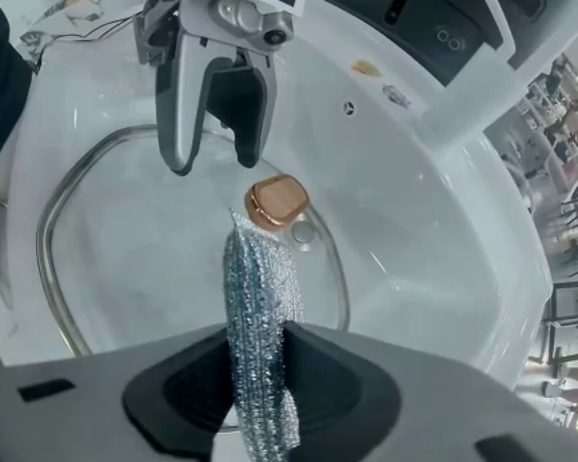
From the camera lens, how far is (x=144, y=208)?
235mm

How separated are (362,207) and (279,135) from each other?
0.181 meters

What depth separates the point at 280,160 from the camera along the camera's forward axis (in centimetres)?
33.3

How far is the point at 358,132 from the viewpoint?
24.3cm

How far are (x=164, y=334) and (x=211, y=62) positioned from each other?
292mm

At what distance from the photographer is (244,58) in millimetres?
136

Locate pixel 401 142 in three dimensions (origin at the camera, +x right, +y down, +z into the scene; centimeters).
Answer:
(13.1, -10.0, 20.7)

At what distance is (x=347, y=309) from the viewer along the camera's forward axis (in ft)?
0.910

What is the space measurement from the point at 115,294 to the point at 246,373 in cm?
23.8

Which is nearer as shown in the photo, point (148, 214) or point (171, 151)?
point (171, 151)

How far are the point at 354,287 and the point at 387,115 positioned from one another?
0.236 metres

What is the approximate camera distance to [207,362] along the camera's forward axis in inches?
2.60

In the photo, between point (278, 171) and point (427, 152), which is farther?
point (278, 171)

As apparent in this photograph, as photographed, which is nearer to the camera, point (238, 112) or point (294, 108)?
point (238, 112)

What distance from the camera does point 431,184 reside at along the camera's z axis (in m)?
0.200

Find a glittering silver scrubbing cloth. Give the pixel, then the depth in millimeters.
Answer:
[263, 302], 86 millimeters

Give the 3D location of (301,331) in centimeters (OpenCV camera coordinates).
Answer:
(0.6, 4.8, 9.0)

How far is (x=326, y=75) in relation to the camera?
23.2cm
